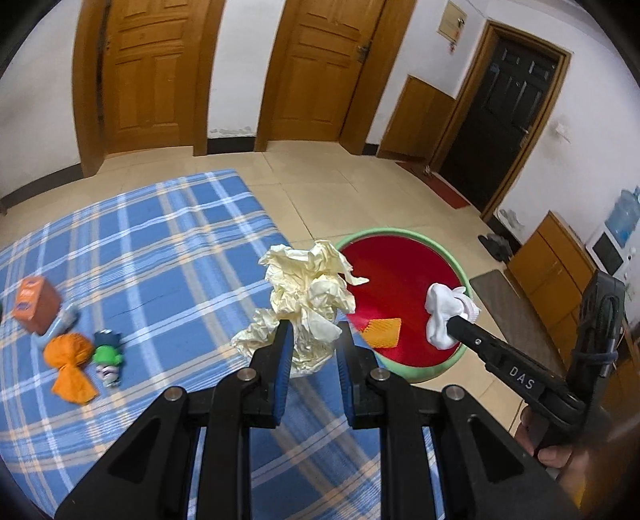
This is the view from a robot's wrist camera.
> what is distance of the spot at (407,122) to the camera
~1.938 meters
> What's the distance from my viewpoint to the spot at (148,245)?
~0.238 meters
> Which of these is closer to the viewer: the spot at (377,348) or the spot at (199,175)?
the spot at (199,175)
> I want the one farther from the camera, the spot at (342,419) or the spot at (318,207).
the spot at (318,207)
